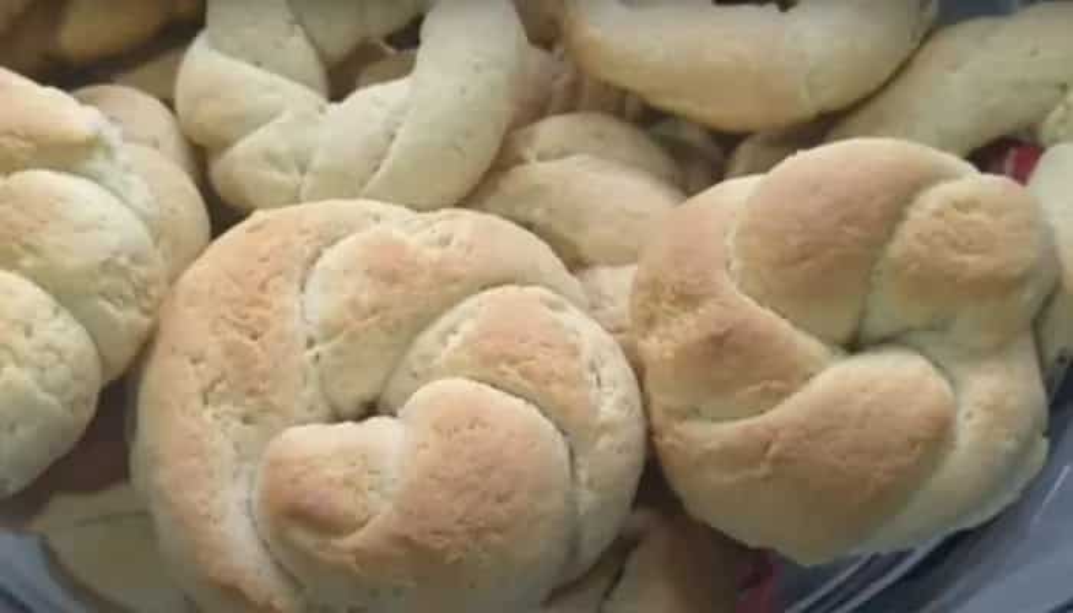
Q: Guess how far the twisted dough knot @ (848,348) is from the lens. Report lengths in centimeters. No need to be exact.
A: 38 centimeters.
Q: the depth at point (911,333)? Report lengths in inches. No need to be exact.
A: The camera is 15 inches from point (911,333).
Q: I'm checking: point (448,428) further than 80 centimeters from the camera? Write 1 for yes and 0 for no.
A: 0
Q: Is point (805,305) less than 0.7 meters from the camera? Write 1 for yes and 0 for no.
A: 1
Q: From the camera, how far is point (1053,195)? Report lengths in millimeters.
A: 390 millimeters or so.
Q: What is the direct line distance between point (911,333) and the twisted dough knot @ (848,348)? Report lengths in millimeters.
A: 10 millimeters
